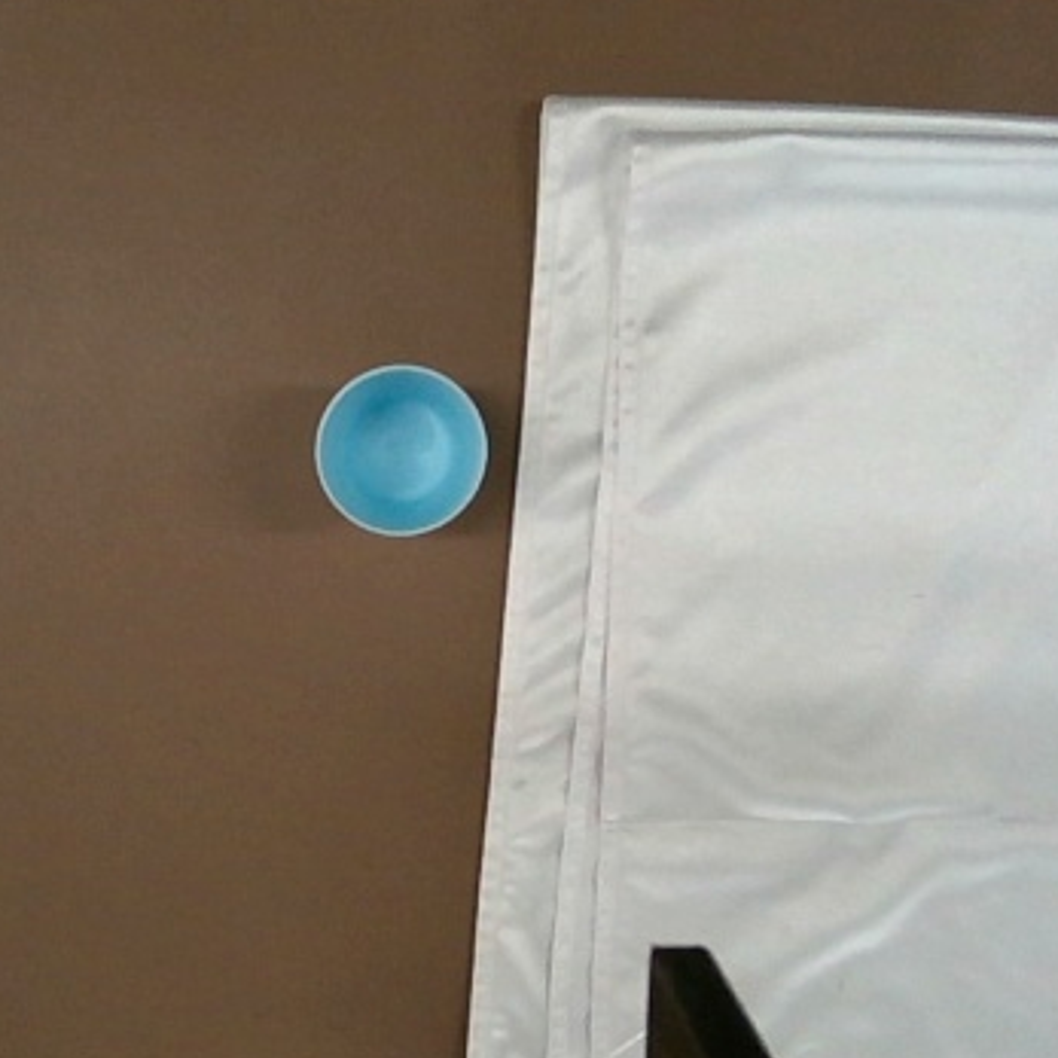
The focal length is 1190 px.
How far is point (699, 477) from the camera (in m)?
0.610
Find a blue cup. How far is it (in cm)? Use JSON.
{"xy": [400, 440], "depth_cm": 59.1}
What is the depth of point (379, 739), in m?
0.625
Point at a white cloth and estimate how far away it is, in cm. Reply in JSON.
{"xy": [922, 684], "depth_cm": 61.7}
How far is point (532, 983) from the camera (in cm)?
63.4
